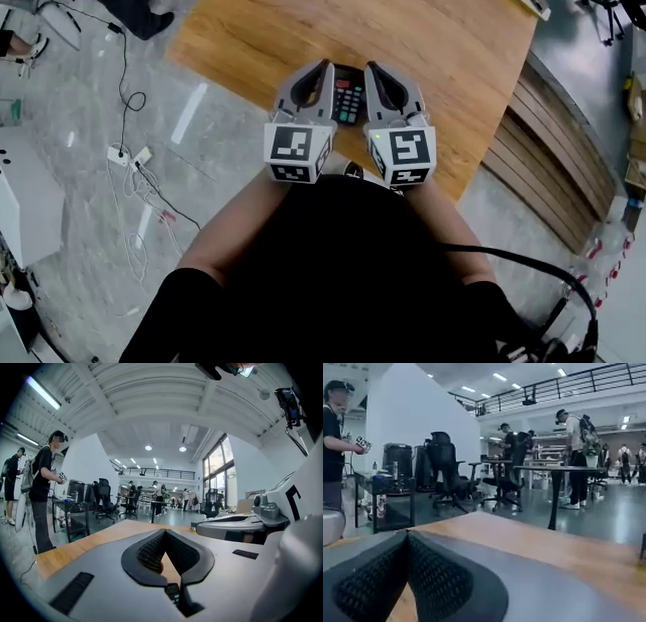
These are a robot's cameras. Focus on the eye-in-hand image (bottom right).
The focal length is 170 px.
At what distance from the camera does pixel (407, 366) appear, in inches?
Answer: 120.2 inches
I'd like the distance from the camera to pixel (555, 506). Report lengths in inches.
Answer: 64.6 inches
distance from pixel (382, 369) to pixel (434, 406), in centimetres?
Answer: 192.4 centimetres
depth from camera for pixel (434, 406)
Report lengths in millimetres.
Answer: 3973 millimetres
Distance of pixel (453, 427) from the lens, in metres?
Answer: 4.715 metres
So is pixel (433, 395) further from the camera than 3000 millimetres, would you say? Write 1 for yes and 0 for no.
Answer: 1
